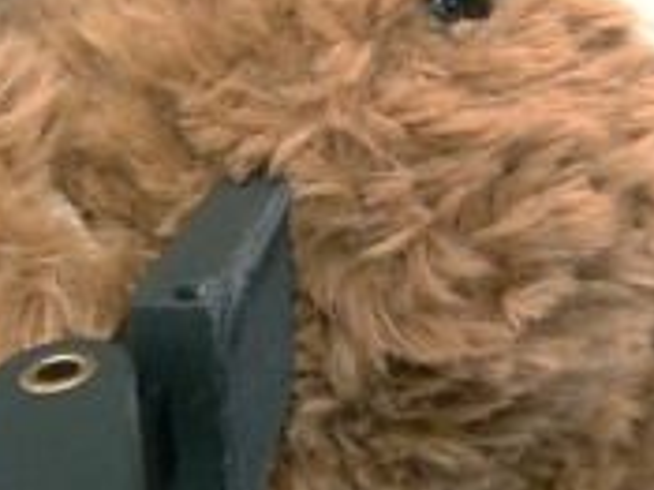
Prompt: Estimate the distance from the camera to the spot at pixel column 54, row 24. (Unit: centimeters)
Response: 11.0 centimeters.

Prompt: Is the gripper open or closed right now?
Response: Can't tell from this view

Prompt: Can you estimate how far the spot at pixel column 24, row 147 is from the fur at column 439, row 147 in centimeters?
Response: 5.3 centimeters.

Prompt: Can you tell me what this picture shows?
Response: A dark gripper part with a brass-rimmed hole beside it is pressed up against something covered in fluffy, light brown fur.

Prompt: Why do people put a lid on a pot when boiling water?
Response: The lid traps heat and steam, so the water boils sooner.

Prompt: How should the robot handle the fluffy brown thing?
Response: Hold it gently but securely, taking care not to pull or snag the long fur.

